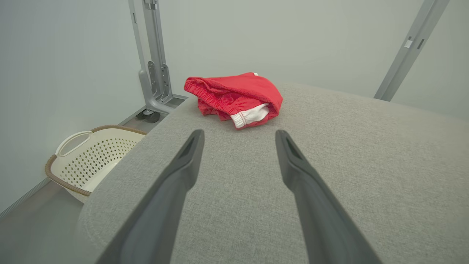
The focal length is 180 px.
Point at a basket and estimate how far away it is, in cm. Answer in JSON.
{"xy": [91, 157], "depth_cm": 60.0}
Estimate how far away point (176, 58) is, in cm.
85.1
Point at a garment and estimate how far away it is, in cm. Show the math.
Location: (234, 96)
Edge pixels: (198, 104), (282, 97)
Apparent span = √((282 − 198)² + (104 − 97)²) = 84 px
True span ≈ 14.8 cm
Depth = focal length × true span ÷ apparent span = 180 × 14.8 ÷ 84 = 31.7 cm
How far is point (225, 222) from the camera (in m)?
0.188
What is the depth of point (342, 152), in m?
0.265
